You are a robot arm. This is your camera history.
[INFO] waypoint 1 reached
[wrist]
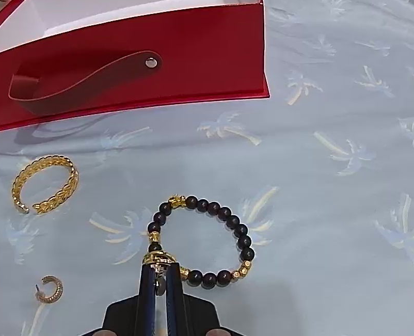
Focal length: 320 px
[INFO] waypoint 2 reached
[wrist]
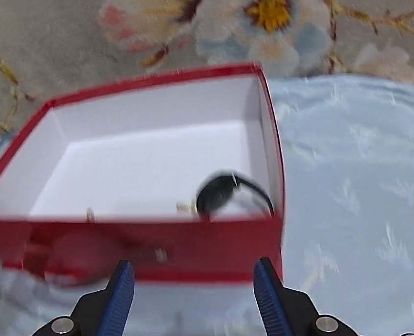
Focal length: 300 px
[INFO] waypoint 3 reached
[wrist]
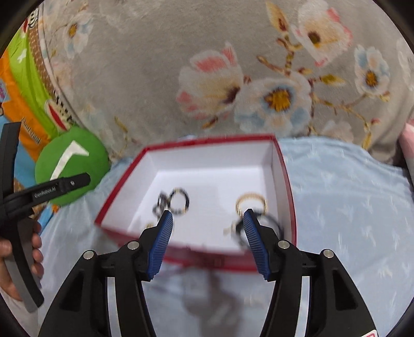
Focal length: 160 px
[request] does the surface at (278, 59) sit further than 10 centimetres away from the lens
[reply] Yes.
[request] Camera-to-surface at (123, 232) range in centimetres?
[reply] The surface at (123, 232) lies at roughly 20.5 centimetres from the camera.
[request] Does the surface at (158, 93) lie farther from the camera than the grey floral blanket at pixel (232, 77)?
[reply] Yes.
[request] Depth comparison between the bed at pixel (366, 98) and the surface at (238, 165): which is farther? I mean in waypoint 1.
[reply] Of the bed at pixel (366, 98) and the surface at (238, 165), the one with the larger depth is the bed at pixel (366, 98).
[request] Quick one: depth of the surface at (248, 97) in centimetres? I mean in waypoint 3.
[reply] The camera is separated from the surface at (248, 97) by 35.3 centimetres.
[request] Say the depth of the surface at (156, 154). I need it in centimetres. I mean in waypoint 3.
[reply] The scene depth at the surface at (156, 154) is 40.7 centimetres.
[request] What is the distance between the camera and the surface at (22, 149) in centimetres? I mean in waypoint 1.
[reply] The surface at (22, 149) is at a depth of 27.4 centimetres.
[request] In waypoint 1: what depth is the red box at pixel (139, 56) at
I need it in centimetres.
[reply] The range from the camera to the red box at pixel (139, 56) is 25.0 centimetres.
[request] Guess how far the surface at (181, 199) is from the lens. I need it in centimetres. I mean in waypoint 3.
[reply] The estimated depth of the surface at (181, 199) from the camera is 35.7 centimetres.
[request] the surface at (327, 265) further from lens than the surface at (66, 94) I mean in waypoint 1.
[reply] No.
